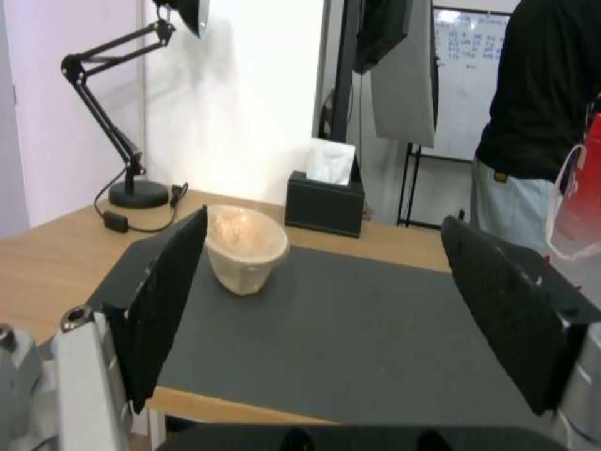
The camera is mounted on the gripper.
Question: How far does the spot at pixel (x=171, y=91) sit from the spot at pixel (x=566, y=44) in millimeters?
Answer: Around 1364 millimeters.

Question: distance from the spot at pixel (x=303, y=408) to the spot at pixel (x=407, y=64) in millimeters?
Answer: About 1853 millimeters, straight-line.

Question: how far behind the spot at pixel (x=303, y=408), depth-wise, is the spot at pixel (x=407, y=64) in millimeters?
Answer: Depth difference is 1494 millimeters.

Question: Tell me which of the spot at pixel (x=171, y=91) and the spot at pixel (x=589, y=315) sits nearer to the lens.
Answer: The spot at pixel (x=589, y=315) is nearer.

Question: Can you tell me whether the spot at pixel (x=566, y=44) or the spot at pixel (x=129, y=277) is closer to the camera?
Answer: The spot at pixel (x=129, y=277) is closer to the camera.

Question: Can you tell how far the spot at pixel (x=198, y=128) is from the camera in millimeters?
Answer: Maybe 952 millimeters.

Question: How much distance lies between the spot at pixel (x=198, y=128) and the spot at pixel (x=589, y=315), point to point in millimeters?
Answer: It's about 991 millimeters.

